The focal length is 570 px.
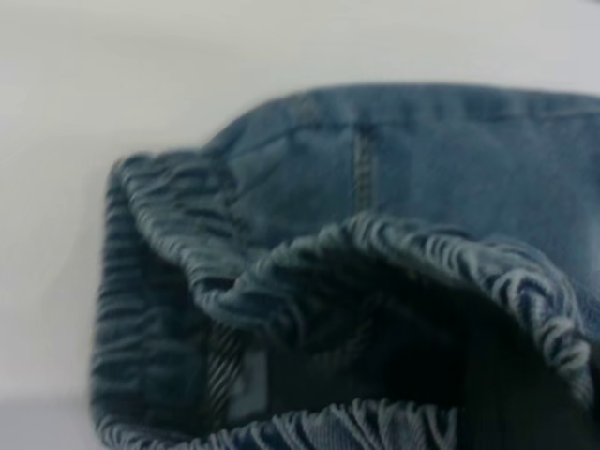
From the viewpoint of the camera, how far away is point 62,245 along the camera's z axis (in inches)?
9.13

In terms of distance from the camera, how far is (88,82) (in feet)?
0.86

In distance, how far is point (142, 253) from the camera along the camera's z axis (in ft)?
0.79

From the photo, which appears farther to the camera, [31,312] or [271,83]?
[271,83]

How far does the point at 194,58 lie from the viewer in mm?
291

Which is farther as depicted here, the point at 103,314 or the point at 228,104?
the point at 228,104

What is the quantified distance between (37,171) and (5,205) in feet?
0.06

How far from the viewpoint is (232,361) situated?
0.23m

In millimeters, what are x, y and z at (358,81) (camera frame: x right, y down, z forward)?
(30, -87, 331)

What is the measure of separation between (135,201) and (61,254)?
0.119 feet

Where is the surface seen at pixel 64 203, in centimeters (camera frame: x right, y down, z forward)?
(-10.0, -1.2, 23.8)

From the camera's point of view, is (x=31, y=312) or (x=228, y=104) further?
(x=228, y=104)

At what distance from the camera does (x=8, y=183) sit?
0.23m

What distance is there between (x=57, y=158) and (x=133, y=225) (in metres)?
0.04

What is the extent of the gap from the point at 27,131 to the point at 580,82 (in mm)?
364

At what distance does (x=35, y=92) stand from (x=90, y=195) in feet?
0.17

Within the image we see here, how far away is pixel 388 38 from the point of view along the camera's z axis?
35.3 cm

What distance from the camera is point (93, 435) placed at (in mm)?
212

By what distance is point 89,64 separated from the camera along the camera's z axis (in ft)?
0.88

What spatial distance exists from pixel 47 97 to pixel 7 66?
0.069 ft

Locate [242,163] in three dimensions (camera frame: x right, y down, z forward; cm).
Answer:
(-3.1, -3.3, 27.5)
